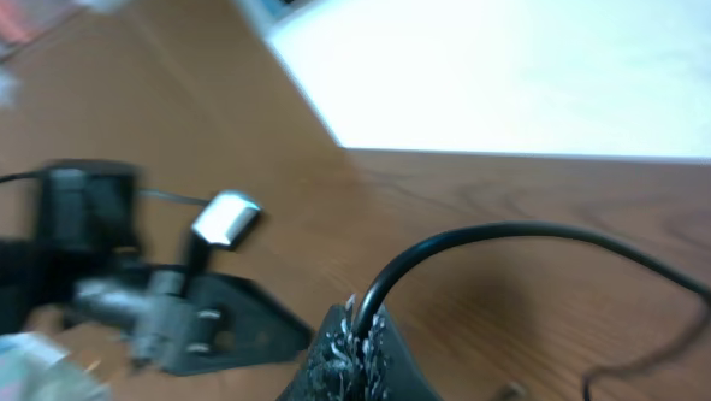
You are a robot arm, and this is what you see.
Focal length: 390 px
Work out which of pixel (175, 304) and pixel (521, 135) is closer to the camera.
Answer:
pixel (175, 304)
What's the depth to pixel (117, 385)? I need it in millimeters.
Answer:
808
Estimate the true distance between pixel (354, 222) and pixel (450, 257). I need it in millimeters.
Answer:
262
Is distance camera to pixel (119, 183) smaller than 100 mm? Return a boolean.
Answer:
False
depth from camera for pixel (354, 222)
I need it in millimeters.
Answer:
790
